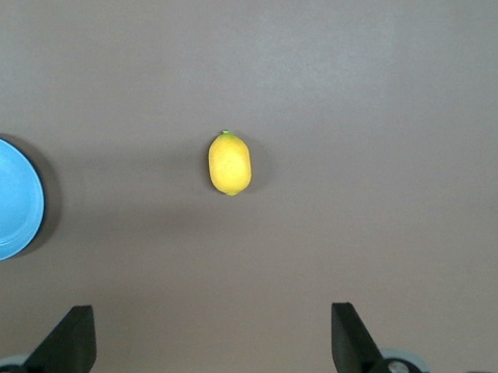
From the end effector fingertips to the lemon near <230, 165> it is 391 mm.
